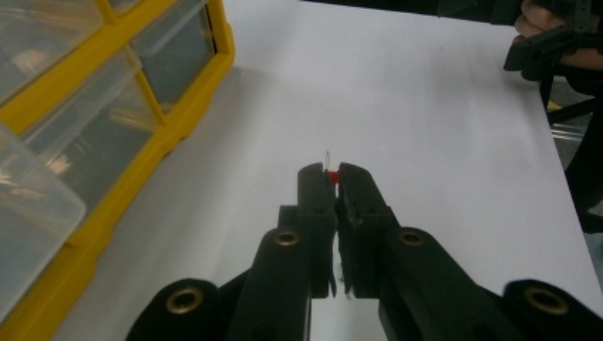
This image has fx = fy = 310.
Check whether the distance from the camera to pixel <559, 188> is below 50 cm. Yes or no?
Yes.
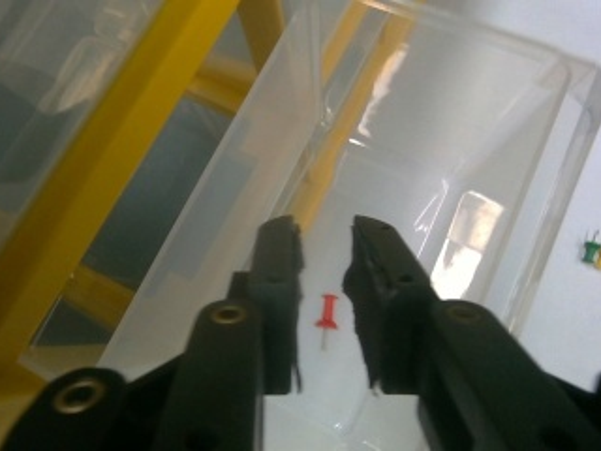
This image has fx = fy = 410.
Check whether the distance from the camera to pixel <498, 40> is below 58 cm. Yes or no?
Yes.
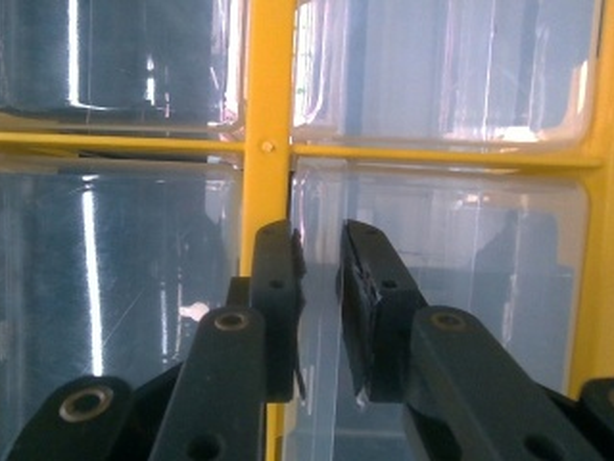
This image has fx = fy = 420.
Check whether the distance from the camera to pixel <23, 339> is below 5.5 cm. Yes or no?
No.
